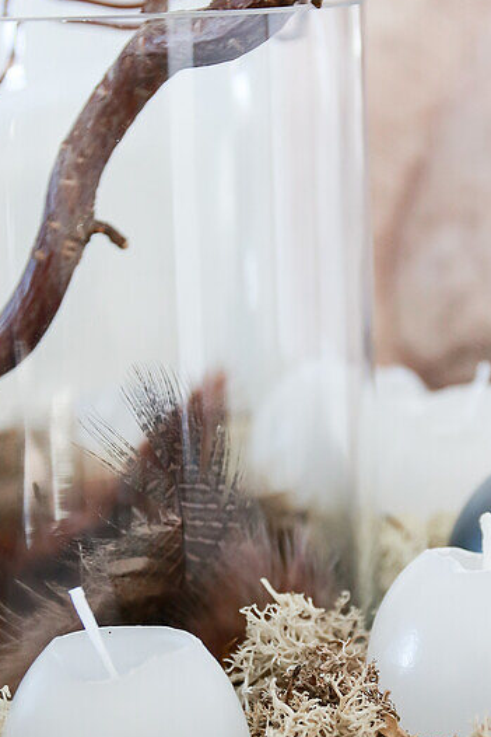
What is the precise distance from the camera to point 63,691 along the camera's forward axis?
1.21ft

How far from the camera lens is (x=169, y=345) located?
1.48 ft

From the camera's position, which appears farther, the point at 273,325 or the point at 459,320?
the point at 459,320

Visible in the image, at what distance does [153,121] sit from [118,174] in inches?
0.7

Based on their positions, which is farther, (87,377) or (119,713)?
(87,377)

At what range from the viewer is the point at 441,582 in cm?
43

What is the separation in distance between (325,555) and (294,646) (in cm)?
5

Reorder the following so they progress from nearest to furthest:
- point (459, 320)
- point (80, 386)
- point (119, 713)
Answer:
point (119, 713), point (80, 386), point (459, 320)

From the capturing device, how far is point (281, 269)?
477 millimetres

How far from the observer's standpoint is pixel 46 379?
0.44 m

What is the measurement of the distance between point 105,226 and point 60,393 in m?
0.05

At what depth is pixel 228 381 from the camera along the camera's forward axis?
465mm

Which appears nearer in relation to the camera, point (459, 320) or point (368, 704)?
point (368, 704)

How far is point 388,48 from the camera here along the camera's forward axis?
1045 mm

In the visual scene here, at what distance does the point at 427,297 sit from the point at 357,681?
0.68 metres

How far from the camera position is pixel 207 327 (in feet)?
1.51

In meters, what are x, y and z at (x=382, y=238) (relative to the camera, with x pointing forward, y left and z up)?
(1.07, -0.10, 0.09)

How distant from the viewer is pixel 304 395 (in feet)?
1.60

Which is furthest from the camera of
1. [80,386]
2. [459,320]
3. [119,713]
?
[459,320]

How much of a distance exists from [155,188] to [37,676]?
0.15 meters

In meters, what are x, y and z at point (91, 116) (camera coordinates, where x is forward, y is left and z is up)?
(0.44, 0.04, 0.07)

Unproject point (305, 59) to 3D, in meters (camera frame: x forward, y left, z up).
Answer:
(0.48, -0.02, 0.09)

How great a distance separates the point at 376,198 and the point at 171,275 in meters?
0.65
